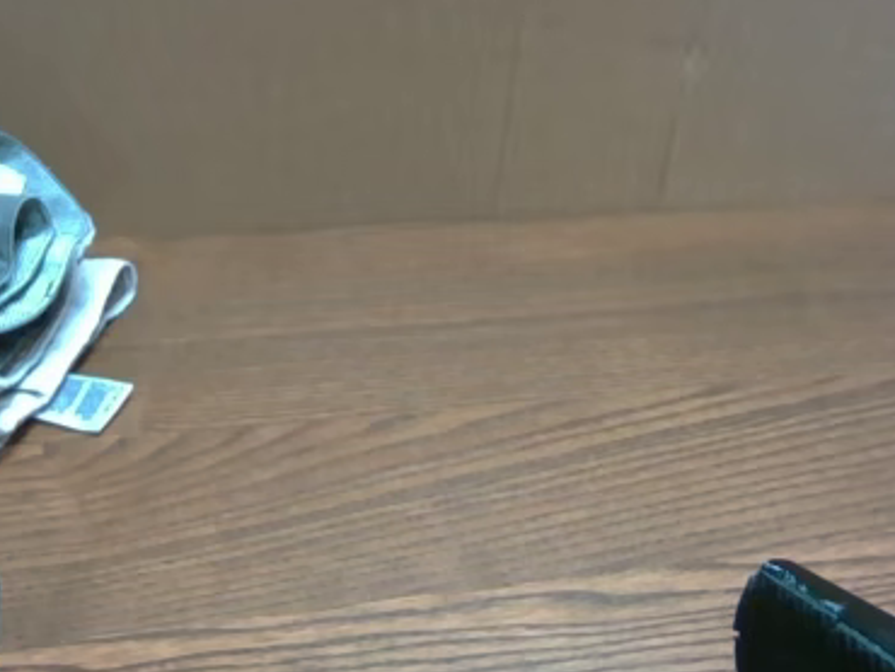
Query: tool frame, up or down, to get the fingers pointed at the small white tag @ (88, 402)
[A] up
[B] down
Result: B
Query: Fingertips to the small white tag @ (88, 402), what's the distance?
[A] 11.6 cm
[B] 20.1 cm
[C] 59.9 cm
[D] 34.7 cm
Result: D
